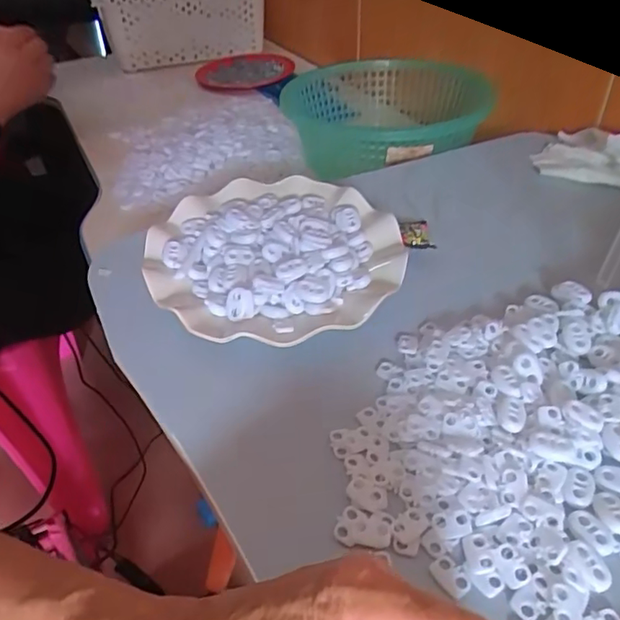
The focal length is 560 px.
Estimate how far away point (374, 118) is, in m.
0.594
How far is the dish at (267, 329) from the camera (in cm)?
39.6
